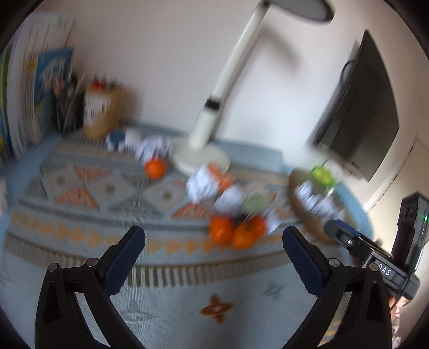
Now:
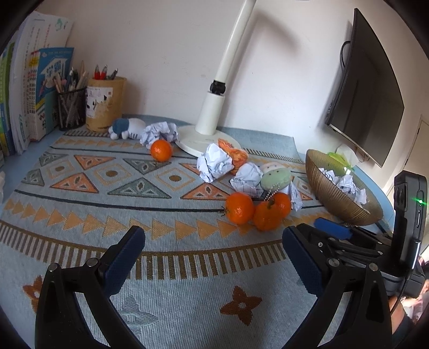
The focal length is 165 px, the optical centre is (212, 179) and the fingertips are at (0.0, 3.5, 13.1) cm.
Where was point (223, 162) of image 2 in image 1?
[210, 185]
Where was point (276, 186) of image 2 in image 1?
[255, 210]
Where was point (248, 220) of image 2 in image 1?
[227, 240]
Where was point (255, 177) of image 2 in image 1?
[237, 200]
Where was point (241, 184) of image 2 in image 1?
[224, 206]
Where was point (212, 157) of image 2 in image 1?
[200, 182]
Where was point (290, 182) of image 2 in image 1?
[269, 205]
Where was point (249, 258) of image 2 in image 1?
[226, 271]
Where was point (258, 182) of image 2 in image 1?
[239, 206]
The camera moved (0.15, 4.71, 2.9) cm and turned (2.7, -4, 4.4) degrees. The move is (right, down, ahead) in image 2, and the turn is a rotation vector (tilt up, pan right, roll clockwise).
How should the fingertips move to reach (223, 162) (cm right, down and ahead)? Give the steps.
Same point in image 1: (210, 185)
Lens distortion: small
With the camera's turn undone = (210, 185) rotated by (-2.7, 4, -4.4) degrees = (222, 193)
Disparity in y = 193 − 162 = 31 px
Pixels from centre = 193 − 179 = 14 px
Depth = (focal length × move down − pixels from centre × move ahead) ÷ disparity = (165 × 4.71 − 14 × 2.9) ÷ 31 = (777.15 − 40.6) ÷ 31 = 736.55 ÷ 31 = 23.8 cm
Right of the camera = (x − centre x) × depth ÷ focal length = (223 − 212) × 23.8 ÷ 165 = 1.6 cm
Down from the camera = (y − centre y) × depth ÷ focal length = (162 − 179) × 23.8 ÷ 165 = -2.5 cm
From the fingertips = (right, down, depth) − fingertips = (1.6, -2.5, 23.8) − (0.0, 3.5, 13.1) = (1.6, -6.0, 10.7) cm
Between the fingers? no
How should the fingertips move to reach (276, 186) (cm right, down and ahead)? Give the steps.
Same point in image 1: (255, 210)
Lens distortion: small
With the camera's turn undone = (255, 210) rotated by (-2.7, 4, -4.4) degrees = (271, 215)
Disparity in y = 215 − 186 = 29 px
Pixels from centre = 215 − 179 = 36 px
Depth = (focal length × move down − pixels from centre × move ahead) ÷ disparity = (165 × 4.71 − 36 × 2.9) ÷ 29 = (777.15 − 104.4) ÷ 29 = 672.75 ÷ 29 = 23.2 cm
Right of the camera ≈ 9.5 cm
Down from the camera ≈ 1.0 cm
From the fingertips = (right, down, depth) − fingertips = (9.5, 1.0, 23.2) − (0.0, 3.5, 13.1) = (9.5, -2.5, 10.1) cm
Between the fingers? no
